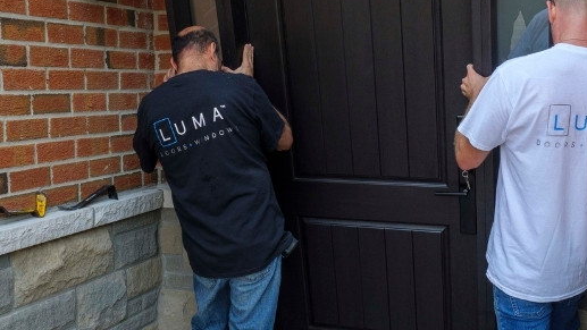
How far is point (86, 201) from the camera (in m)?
3.027
